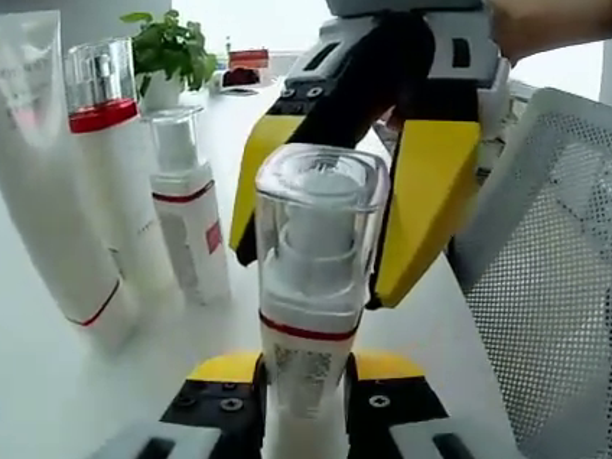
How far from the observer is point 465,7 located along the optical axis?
0.318ft

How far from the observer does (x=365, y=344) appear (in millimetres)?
168

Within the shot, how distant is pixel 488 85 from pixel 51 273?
0.646 feet

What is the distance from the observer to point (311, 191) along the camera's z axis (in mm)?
62

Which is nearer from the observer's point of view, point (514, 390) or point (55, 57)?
point (55, 57)

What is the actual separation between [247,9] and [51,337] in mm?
2485

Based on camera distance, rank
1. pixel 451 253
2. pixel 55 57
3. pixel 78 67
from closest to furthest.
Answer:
pixel 55 57 → pixel 78 67 → pixel 451 253

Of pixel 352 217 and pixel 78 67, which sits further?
pixel 78 67

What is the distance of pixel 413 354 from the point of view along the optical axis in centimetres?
16.1

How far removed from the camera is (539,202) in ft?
0.582

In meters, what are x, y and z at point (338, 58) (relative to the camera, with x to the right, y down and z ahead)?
(0.015, -0.074, 0.117)

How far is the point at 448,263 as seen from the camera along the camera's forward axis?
22.9cm

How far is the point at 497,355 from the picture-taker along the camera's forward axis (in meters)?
0.166

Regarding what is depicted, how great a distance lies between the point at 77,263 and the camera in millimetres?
119

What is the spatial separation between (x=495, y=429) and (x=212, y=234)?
0.624 ft

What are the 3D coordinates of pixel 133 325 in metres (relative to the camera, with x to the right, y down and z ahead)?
(-0.109, 0.063, 0.165)

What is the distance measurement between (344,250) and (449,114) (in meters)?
0.051

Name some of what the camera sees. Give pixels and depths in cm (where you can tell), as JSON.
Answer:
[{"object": "red-banded bottle", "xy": [110, 134], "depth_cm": 13.0}, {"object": "small pump bottle", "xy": [189, 220], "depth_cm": 14.5}, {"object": "white mesh chair", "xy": [608, 300]}, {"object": "white pump bottle", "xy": [306, 300], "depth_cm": 7.3}, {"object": "potted plant", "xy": [166, 48], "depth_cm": 69.1}, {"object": "tall white tube", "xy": [46, 171], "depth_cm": 9.5}]
